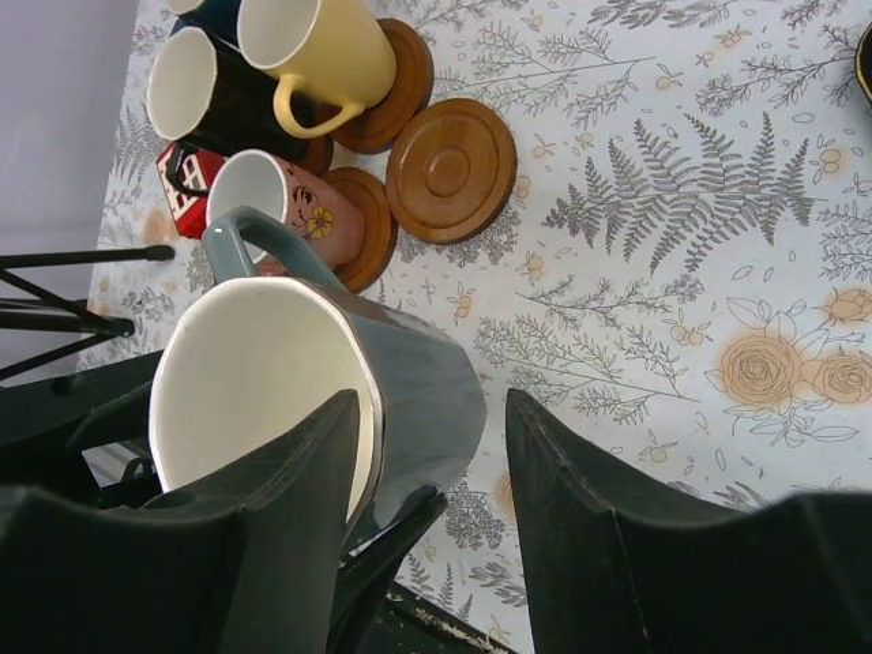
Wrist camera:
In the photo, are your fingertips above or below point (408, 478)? above
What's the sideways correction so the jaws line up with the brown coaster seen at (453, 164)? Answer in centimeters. right by 1.3
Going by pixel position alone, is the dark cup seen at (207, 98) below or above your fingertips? above
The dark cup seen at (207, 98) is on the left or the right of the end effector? left
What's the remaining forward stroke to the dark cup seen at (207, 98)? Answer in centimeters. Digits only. 29.7
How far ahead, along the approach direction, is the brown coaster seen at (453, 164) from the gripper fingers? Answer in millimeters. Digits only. 279
